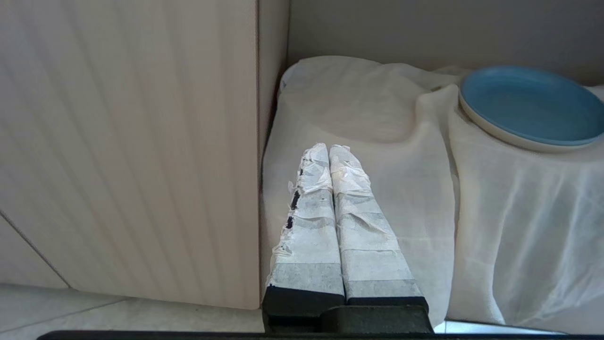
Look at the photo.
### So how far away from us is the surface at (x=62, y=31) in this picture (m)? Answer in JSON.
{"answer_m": 0.261}

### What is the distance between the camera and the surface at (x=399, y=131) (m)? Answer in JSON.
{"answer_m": 0.425}

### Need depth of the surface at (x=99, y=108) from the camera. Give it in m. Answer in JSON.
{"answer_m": 0.315}

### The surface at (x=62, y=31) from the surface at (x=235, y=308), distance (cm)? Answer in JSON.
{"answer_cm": 56.6}

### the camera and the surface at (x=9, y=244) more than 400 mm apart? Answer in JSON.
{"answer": true}

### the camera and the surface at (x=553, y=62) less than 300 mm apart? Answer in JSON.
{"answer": false}

